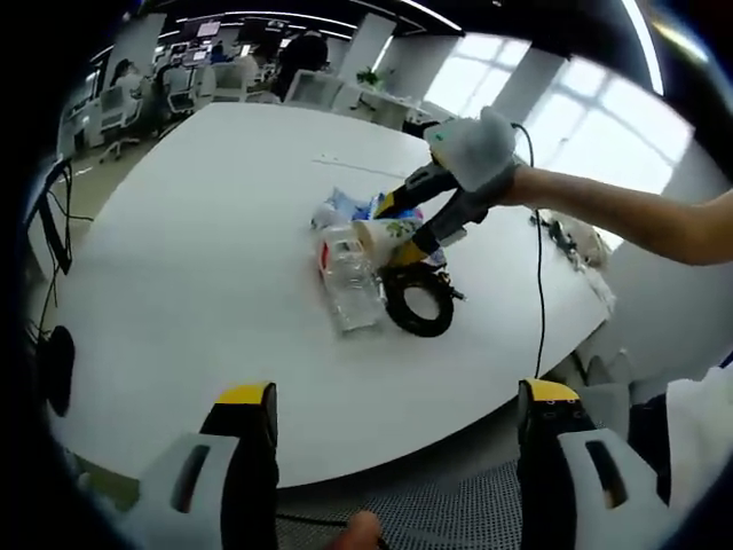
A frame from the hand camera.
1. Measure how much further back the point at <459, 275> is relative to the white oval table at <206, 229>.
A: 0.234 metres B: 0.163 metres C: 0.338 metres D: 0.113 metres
B
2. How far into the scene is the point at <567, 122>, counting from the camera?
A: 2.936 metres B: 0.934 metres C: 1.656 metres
C
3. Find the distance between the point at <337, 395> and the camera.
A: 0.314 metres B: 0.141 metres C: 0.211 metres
C
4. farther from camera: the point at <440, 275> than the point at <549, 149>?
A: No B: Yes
A
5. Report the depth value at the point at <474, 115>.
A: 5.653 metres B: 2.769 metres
B
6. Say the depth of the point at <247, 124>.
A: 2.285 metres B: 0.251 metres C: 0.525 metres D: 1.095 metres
C
